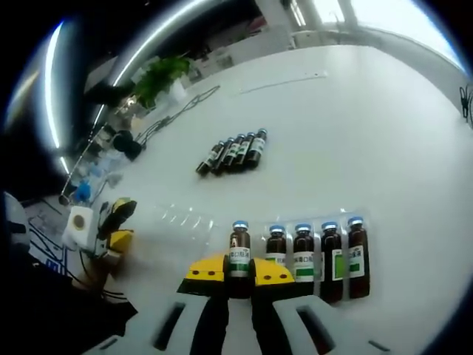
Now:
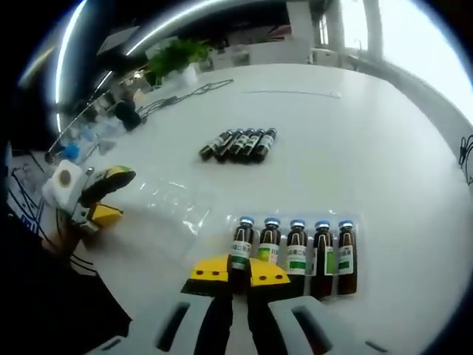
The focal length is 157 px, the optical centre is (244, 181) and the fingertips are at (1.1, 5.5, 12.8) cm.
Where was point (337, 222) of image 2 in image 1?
[345, 220]
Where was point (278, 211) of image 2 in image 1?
[279, 217]
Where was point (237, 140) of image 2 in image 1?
[229, 150]
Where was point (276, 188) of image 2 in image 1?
[274, 193]
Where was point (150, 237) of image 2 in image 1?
[167, 258]
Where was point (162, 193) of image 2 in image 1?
[170, 216]
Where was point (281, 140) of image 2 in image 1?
[273, 140]
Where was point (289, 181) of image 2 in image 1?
[286, 183]
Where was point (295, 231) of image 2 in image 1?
[300, 236]
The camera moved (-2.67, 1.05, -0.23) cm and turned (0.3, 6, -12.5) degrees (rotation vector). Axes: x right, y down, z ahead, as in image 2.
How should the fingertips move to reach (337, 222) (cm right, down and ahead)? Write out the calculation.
Same point in image 1: (345, 220)
Lens distortion: too large to triangulate
Estimated depth ≈ 14.0 cm
Right of the camera ≈ 9.8 cm
Down from the camera ≈ 4.3 cm
From the fingertips = (right, down, depth) − fingertips = (9.8, 4.3, 14.0) − (1.1, 5.5, 12.8) = (8.7, -1.2, 1.2) cm
If I closed now, would that point be between the fingertips? no
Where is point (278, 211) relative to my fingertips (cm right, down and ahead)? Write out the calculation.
Same point in image 1: (279, 217)
Lens distortion: small
Without the rotation = (279, 217) rotated by (-0.3, -6, 12.5) degrees = (254, 222)
Disparity in x = 254 − 278 = -24 px
Pixels from centre = 254 − 244 = 10 px
Depth = (focal length × move right − pixels from centre × move ahead) / disparity = (157 × (-2.67) − 10 × (-0.23)) / (-24) = (-419.19 − (-2.3)) / (-24) = -416.89 / (-24) = 17.4 cm
Right of the camera = (x − centre x) × depth / focal length = (278 − 244) × 17.4 / 157 = 3.8 cm
Down from the camera = (y − centre y) × depth / focal length = (211 − 181) × 17.4 / 157 = 3.3 cm
From the fingertips = (right, down, depth) − fingertips = (3.8, 3.3, 17.4) − (1.1, 5.5, 12.8) = (2.7, -2.2, 4.6) cm
If I closed now, would that point be between the fingertips? no
